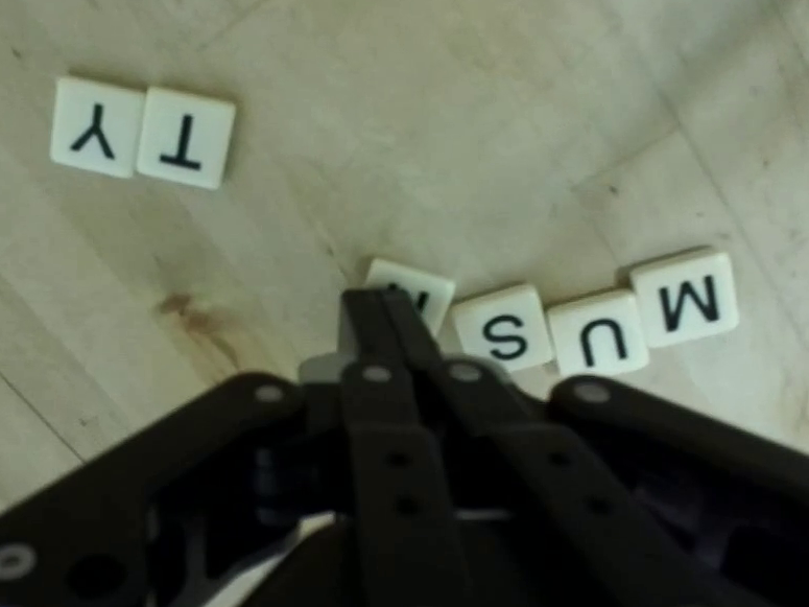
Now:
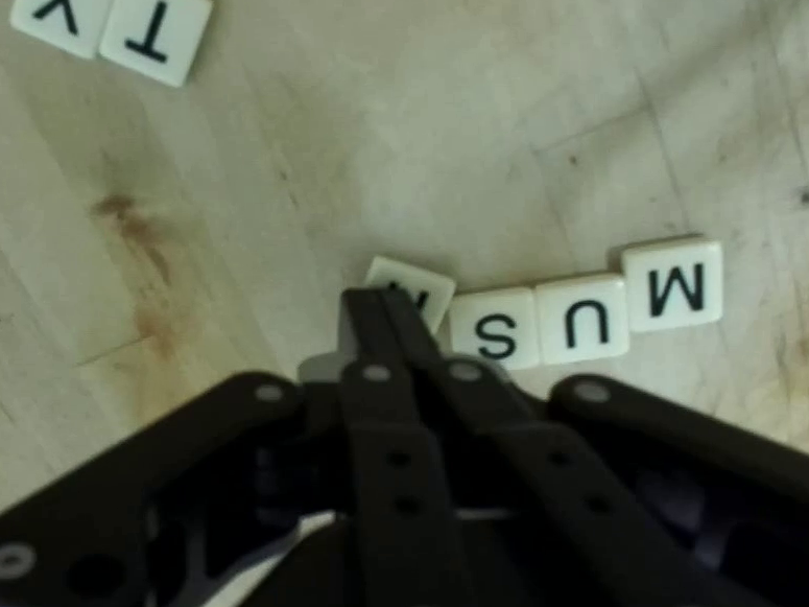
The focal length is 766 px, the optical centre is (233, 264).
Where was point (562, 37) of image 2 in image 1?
[579, 76]
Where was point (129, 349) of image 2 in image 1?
hidden
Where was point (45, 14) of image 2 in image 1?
[81, 145]
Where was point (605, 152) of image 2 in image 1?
[644, 176]
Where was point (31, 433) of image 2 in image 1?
hidden
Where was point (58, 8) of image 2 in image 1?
[93, 138]
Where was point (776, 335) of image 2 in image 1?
out of view
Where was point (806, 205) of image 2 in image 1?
out of view
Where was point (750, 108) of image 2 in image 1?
[784, 110]
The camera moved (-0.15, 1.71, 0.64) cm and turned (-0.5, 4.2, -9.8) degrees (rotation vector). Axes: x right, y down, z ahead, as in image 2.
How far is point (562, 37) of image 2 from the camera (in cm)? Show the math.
Same point in image 1: (579, 76)
Lens distortion: small
With the camera's turn undone = (579, 76) rotated by (0.5, -4.2, 9.8) degrees = (541, 130)
Parallax in y = 130 − 37 = 93 px
Pixels from centre = 130 − 264 = -134 px
Depth = (focal length × move down − pixels from centre × move ahead) / parallax = (766 × 1.71 − (-134) × 0.64) / 93 = (1309.86 − (-85.76)) / 93 = 1395.62 / 93 = 15.0 cm
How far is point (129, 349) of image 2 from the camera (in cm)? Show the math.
Same point in image 1: hidden, so can't triangulate
Depth ≈ 18.4 cm
